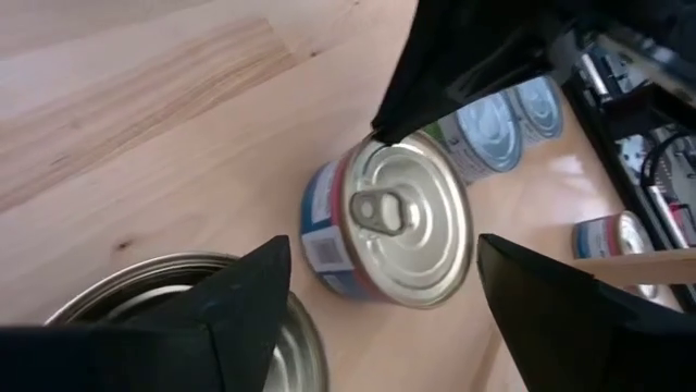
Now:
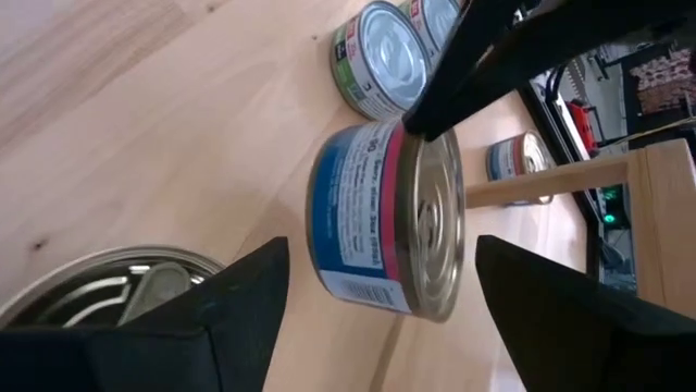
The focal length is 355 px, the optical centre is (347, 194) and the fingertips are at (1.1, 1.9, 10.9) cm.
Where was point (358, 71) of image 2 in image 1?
[446, 126]
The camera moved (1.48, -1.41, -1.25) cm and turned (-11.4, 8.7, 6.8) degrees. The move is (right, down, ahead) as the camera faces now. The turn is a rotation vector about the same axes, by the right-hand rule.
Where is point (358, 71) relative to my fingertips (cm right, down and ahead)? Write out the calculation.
Same point in image 1: (446, 126)
Lens distortion: small
Without the rotation = (446, 126) rotated by (11.4, -8.7, -6.8) degrees = (381, 43)
Disparity in y = 43 − 71 = -28 px
Pixels from centre = 43 − 194 = -151 px
Depth = (focal length × move down − pixels from centre × move ahead) ÷ disparity = (355 × (-1.41) − (-151) × (-1.25)) ÷ (-28) = (-500.55 − 188.75) ÷ (-28) = -689.3 ÷ (-28) = 24.6 cm
Right of the camera = (x − centre x) × depth ÷ focal length = (358 − 347) × 24.6 ÷ 355 = 0.8 cm
Down from the camera = (y − centre y) × depth ÷ focal length = (71 − 194) × 24.6 ÷ 355 = -8.5 cm
Offset = (right, down, depth) − fingertips = (0.8, -8.5, 24.6) − (1.1, 1.9, 10.9) = (-0.3, -10.4, 13.7) cm
Is that point where the fingertips would close? no
